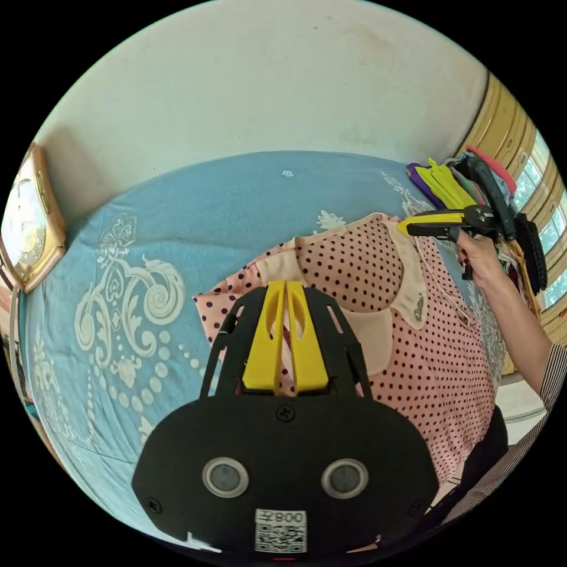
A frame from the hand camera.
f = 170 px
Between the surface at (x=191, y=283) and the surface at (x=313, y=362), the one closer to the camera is the surface at (x=313, y=362).
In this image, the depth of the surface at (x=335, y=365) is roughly 7 centimeters.
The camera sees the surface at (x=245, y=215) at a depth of 28 centimeters.
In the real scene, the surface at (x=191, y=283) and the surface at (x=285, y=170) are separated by 34 centimeters, point to point.
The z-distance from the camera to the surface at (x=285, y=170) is 35 centimeters.
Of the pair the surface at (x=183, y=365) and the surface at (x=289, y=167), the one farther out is the surface at (x=289, y=167).
